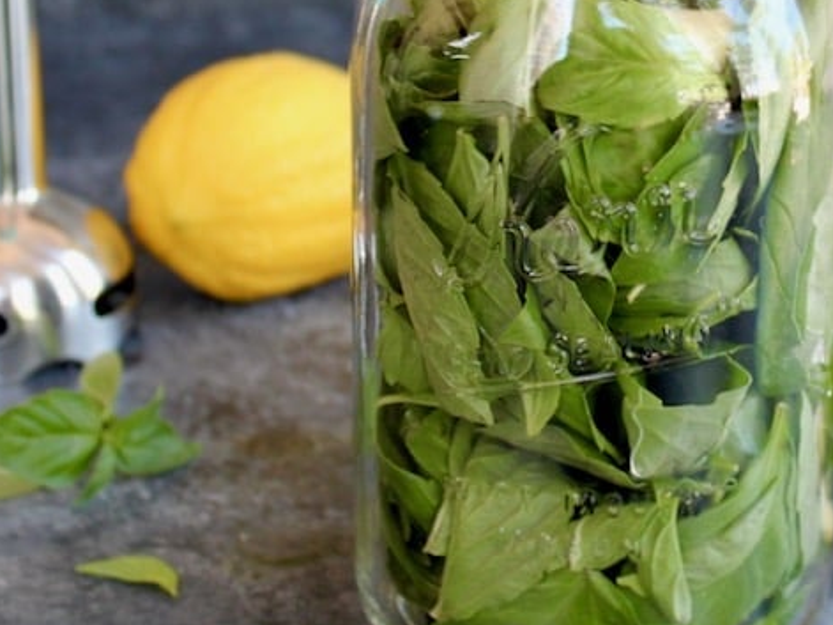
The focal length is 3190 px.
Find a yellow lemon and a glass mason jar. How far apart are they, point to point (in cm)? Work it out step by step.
Yellow lemon: pixel (248, 176), depth ≈ 76.0 cm
Glass mason jar: pixel (602, 225), depth ≈ 58.4 cm
Offset in the image plane ≈ 8.4 cm
Depth offset = 76.0 - 58.4 = 17.6 cm
Distance = √(offset in the image plane² + depth offset²) = √(8.4² + 17.6²) = 19.5 cm
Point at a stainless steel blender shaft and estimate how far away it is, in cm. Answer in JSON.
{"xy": [0, 215], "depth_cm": 73.9}
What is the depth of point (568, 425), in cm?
59.1
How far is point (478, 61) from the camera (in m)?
0.59
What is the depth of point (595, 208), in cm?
58.4
